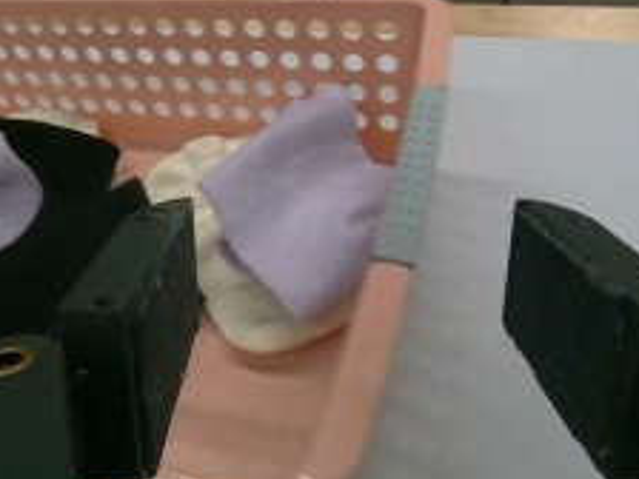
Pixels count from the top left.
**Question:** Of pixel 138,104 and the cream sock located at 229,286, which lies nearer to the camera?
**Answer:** The cream sock located at 229,286

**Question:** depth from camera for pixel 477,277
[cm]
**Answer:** 25.4cm

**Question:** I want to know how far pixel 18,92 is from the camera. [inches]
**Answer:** 13.2in

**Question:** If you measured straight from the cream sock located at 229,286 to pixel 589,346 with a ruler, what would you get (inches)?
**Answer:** 7.3in

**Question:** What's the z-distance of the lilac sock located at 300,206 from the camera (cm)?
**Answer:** 24.1cm

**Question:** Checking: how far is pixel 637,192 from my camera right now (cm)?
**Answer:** 27.5cm

